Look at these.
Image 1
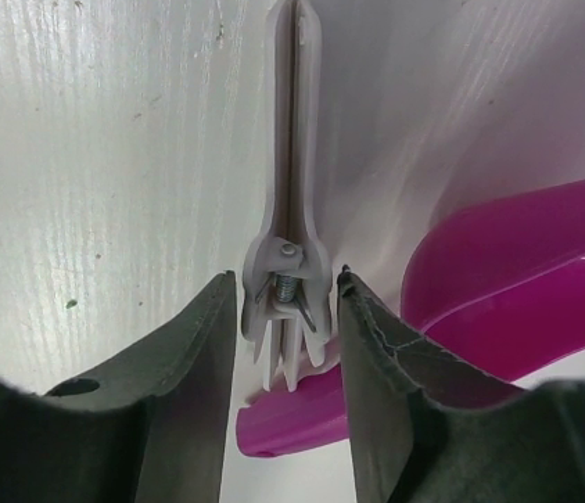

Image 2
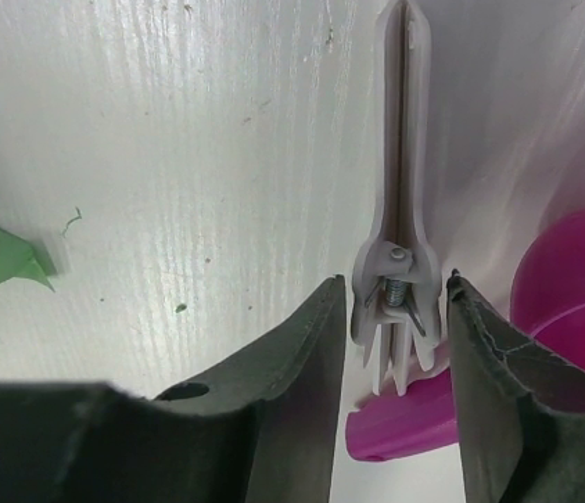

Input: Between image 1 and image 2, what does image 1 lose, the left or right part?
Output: Left.
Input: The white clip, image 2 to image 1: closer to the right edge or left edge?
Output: Left edge.
